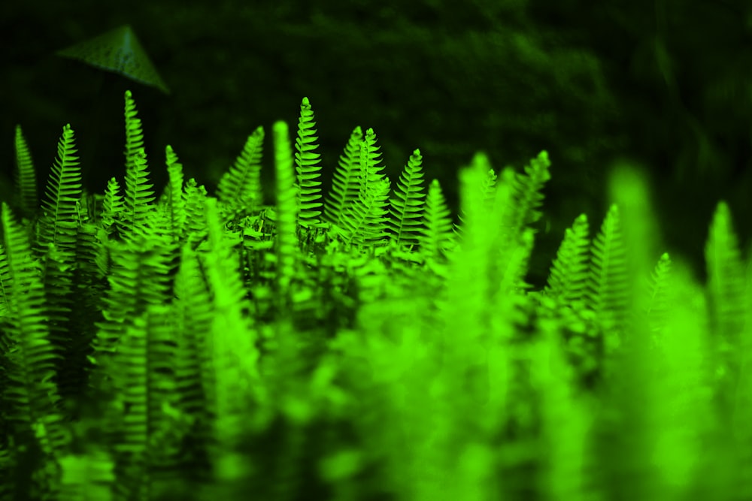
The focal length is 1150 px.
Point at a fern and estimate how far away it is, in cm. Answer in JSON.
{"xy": [726, 297], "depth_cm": 155.4}
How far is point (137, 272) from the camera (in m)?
1.594
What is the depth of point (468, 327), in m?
1.352
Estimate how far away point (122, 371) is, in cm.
149.9
